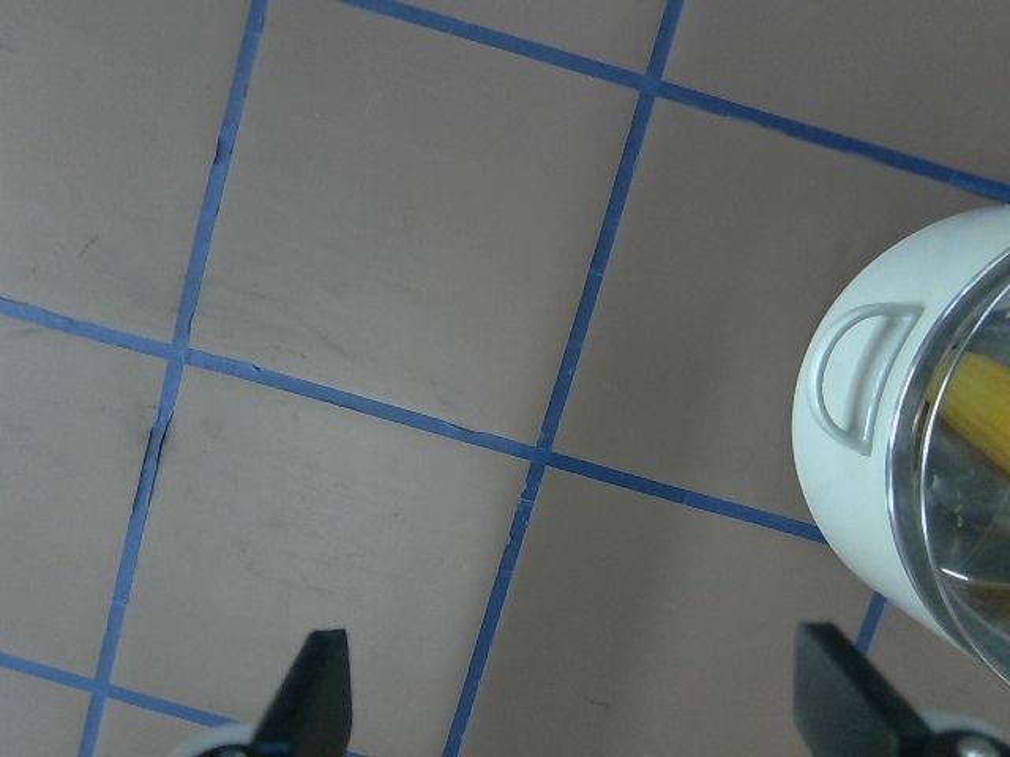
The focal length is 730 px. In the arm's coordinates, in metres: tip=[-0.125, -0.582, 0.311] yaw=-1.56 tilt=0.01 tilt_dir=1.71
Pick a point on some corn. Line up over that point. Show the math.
Corn: at (976, 406)
Going straight down, the gripper lands at: (536, 418)
Offset right in the picture ≈ 0.243 m
Offset up in the picture ≈ 0.015 m
Picture right, in the arm's axes = (cos(yaw), sin(yaw)) = (cos(-1.56), sin(-1.56)) = (0.011, -1.000)
Picture up, in the arm's axes = (-sin(yaw), cos(yaw)) = (1.000, 0.011)
Move = offset right × picture right + offset up × picture up = 0.243 × (0.011, -1.000) + 0.015 × (1.000, 0.011) = (0.018, -0.243) m
Goal = tip + move = (-0.125, -0.582) + (0.018, -0.243) = (-0.107, -0.825) m
Length of the move = √(0.018² + (-0.243)²) = 0.244 m
Lined up before moving (within 0.02 m)? 0.244 ≥ 0.02, so no
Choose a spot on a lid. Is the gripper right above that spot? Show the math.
Lid: at (949, 464)
Going straight down, the gripper lands at: (536, 418)
Offset right in the picture ≈ 0.238 m
Offset up in the picture ≈ -0.021 m
Picture right, in the arm's axes = (cos(yaw), sin(yaw)) = (cos(-1.56), sin(-1.56)) = (0.011, -1.000)
Picture up, in the arm's axes = (-sin(yaw), cos(yaw)) = (1.000, 0.011)
Move = offset right × picture right + offset up × picture up = 0.238 × (0.011, -1.000) + (-0.021) × (1.000, 0.011) = (-0.018, -0.238) m
Goal = tip + move = (-0.125, -0.582) + (-0.018, -0.238) = (-0.143, -0.820) m
Length of the move = √((-0.018)² + (-0.238)²) = 0.239 m
Lined up (within 0.02 m)? 0.239 ≥ 0.02, so no
